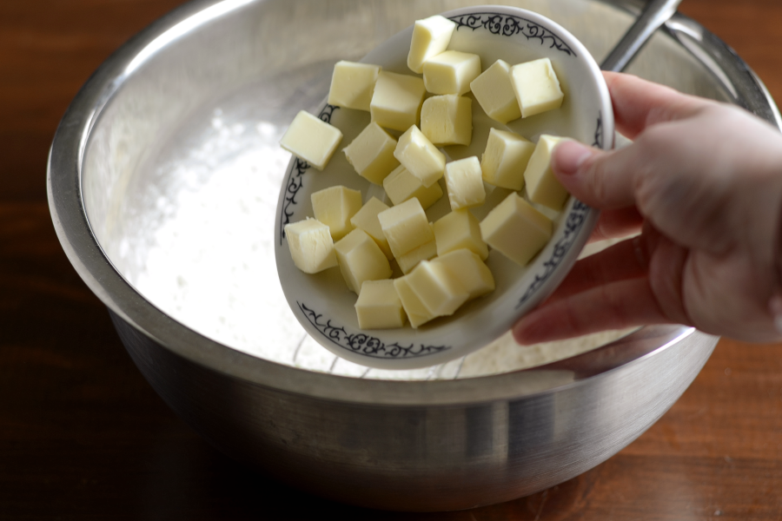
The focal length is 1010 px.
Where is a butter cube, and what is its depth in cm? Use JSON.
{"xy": [544, 175], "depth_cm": 36.7}
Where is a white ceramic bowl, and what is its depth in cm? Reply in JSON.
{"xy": [509, 277], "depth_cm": 38.8}
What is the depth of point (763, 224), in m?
0.321
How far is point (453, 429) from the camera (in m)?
0.346
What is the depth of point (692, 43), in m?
0.493
